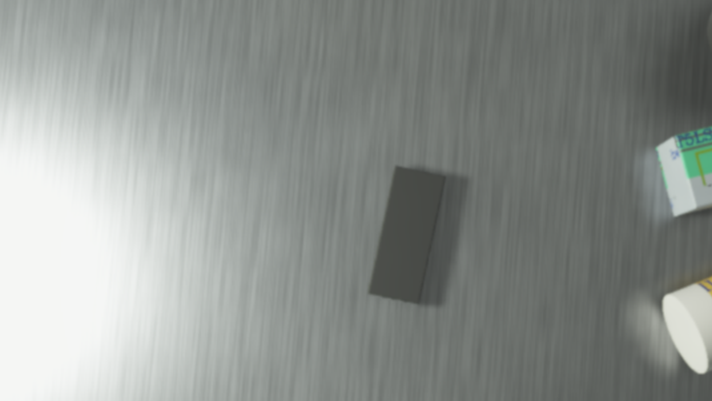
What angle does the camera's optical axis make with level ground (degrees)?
82°

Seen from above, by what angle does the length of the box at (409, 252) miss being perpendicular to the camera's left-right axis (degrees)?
16°

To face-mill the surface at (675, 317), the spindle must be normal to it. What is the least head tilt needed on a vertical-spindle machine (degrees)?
90°

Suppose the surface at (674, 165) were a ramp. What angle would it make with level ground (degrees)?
90°

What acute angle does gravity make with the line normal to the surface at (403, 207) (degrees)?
0°

